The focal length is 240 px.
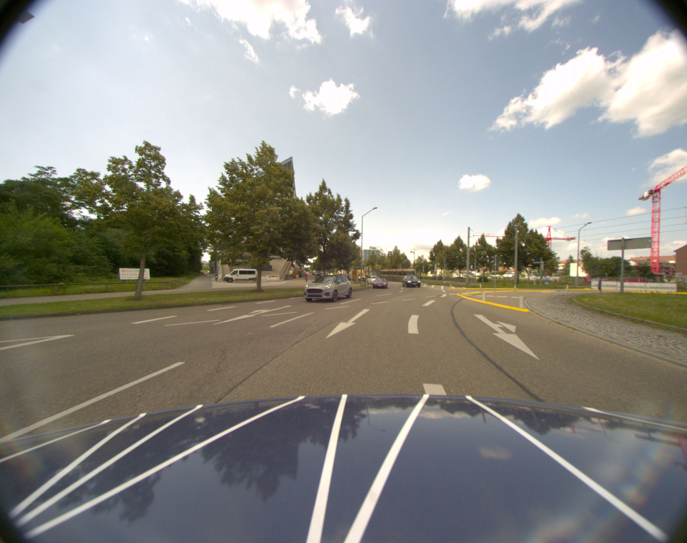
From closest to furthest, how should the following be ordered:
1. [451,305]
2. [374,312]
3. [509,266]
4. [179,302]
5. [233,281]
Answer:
[374,312], [451,305], [179,302], [233,281], [509,266]

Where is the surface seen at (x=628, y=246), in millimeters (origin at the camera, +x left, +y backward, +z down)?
(-20080, -17061, -1987)

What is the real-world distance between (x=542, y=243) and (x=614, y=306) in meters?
49.2

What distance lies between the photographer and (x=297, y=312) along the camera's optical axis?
1067 centimetres

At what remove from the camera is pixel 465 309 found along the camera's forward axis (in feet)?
37.2

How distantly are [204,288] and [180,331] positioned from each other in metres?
20.6

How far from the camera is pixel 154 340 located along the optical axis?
6234mm

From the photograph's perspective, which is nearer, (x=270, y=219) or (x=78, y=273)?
(x=270, y=219)

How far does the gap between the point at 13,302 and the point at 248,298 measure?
11.8 m

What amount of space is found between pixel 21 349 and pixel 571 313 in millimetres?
16600

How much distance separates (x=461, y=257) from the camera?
67.9 m

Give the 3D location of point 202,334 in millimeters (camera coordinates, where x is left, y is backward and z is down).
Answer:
(4042, -6834, 1699)

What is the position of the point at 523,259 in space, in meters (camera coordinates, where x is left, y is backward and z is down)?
(-37.64, -50.69, -3.09)

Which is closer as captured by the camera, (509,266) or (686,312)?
(686,312)

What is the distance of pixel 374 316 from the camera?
9414 mm

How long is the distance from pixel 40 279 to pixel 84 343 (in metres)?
23.0

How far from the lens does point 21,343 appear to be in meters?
5.95

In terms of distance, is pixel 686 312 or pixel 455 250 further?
pixel 455 250

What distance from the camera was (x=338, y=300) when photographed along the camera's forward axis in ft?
51.1

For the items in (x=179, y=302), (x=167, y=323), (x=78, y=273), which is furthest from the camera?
(x=78, y=273)

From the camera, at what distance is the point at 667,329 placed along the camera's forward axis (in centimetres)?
633

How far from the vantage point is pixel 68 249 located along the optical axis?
26.9 m

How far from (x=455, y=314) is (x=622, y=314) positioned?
5.37 metres
